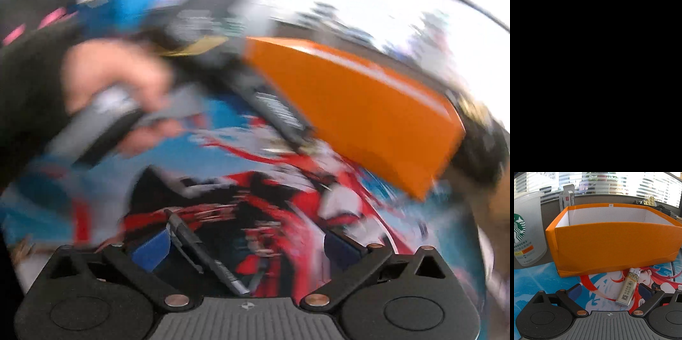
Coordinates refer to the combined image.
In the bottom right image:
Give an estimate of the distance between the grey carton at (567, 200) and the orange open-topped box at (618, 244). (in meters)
Best guess: 0.28 meters.
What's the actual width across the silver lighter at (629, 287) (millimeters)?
About 22 millimeters, judging by the image.
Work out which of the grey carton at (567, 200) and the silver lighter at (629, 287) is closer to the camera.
I'd say the silver lighter.
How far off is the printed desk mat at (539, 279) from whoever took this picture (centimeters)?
It's 16 centimeters away.
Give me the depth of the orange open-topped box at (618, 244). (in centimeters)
About 15 centimeters from the camera.
